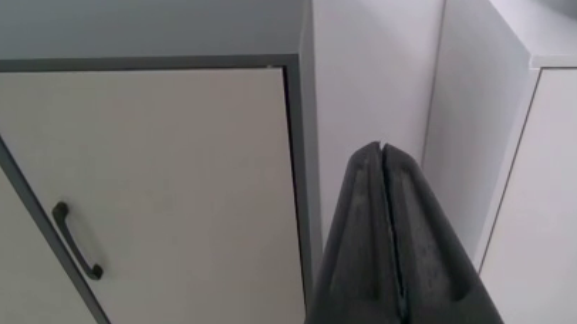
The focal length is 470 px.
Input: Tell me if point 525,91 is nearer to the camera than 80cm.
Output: yep
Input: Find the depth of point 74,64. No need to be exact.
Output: around 35cm
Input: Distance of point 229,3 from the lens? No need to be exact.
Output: around 40cm
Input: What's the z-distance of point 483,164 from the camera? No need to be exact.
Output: around 41cm
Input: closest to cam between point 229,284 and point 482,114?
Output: point 482,114
